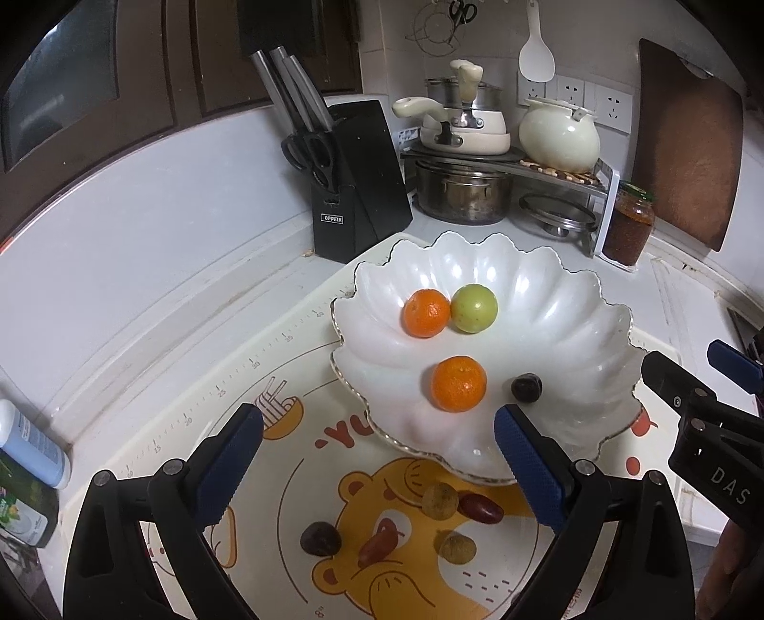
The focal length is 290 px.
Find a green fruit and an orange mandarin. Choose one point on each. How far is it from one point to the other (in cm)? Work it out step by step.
Green fruit: pixel (474, 307), depth ≈ 26.9 cm
Orange mandarin: pixel (426, 314), depth ≈ 27.5 cm
Gap across the image ≈ 4.6 cm
Depth gap = 27.5 - 26.9 = 0.6 cm
Distance = √(gap across the image² + depth gap²) = √(4.6² + 0.6²) = 4.6 cm
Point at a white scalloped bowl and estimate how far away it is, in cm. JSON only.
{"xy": [564, 305], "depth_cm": 28.4}
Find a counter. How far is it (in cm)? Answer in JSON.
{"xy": [219, 342], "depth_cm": 32.7}
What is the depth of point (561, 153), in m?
0.363
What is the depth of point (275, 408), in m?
0.256
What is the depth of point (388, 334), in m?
0.291
